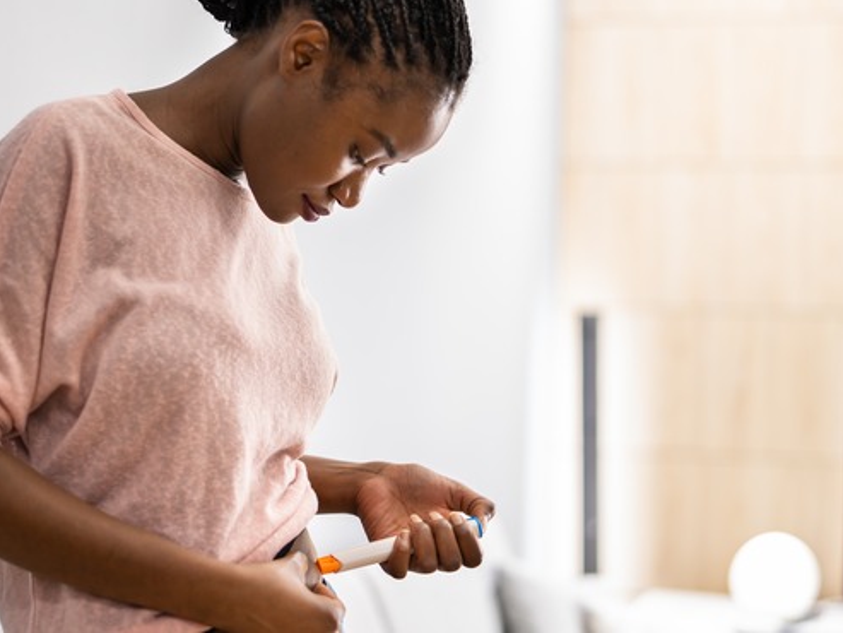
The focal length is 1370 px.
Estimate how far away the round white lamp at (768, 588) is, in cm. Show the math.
Opposite edges: (774, 531), (774, 632)
Real span: about 29.2 cm
Span in pixels = 632 - 531 = 101 px
Depth = focal length * real span / span in pixels = 1370 * 29.2 / 101 = 396.1 cm
